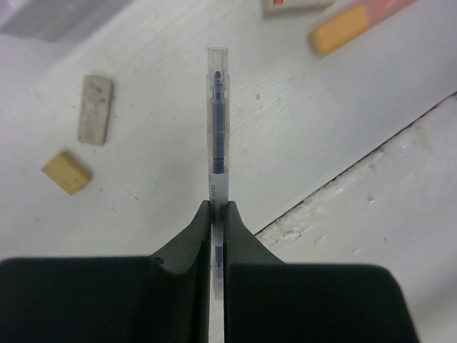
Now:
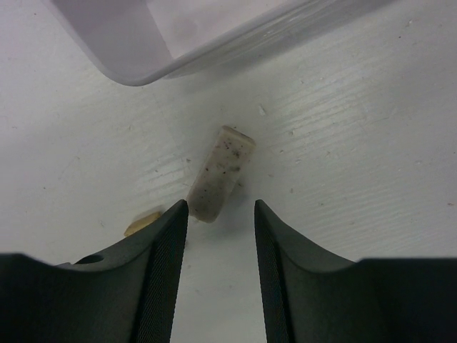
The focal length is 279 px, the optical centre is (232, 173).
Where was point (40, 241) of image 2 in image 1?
out of view
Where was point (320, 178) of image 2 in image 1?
[166, 98]
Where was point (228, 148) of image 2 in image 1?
[92, 88]
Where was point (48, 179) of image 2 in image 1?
out of view
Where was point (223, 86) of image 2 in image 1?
[79, 49]
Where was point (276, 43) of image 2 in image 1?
[104, 14]
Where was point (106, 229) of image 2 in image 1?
[30, 174]
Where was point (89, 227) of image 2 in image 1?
[16, 176]
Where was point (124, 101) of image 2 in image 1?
[14, 72]
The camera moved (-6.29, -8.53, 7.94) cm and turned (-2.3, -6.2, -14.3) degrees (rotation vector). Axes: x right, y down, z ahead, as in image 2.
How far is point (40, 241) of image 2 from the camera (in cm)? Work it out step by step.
In image 1: out of view, so can't triangulate
Depth ≈ 18.3 cm
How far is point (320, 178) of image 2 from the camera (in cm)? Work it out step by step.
In image 1: (166, 98)
Lens distortion: small
With the camera's turn undone = (166, 98) rotated by (2.3, 6.2, 14.3) degrees = (218, 77)
Shift in x = 218 − 320 = -102 px
Pixels from centre = 218 − 232 = -14 px
Depth = (focal length × move right − pixels from centre × move ahead) ÷ shift = (279 × (-6.29) − (-14) × 7.94) ÷ (-102) = (-1754.91 − (-111.16)) ÷ (-102) = -1643.75 ÷ (-102) = 16.1 cm
